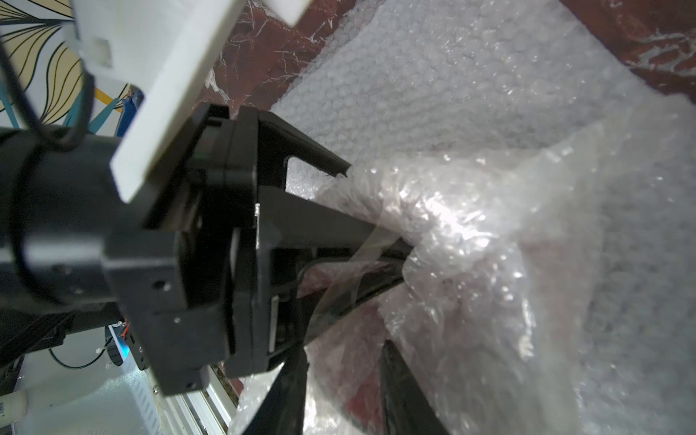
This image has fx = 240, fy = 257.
How far away from the viewer does the spot at [627, 357] sit? (in cm) Format: JSON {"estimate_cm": 12.1}
For the spot at [296, 18] and the spot at [328, 28], which is farther from the camera? Format: JSON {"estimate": "spot at [328, 28]"}
I want to know how far the spot at [119, 361] is from the camera. (in cm) Format: JSON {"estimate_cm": 36.5}
Which is nearest the camera out of the spot at [79, 276] and the spot at [359, 92]? Format: JSON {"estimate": "spot at [79, 276]"}
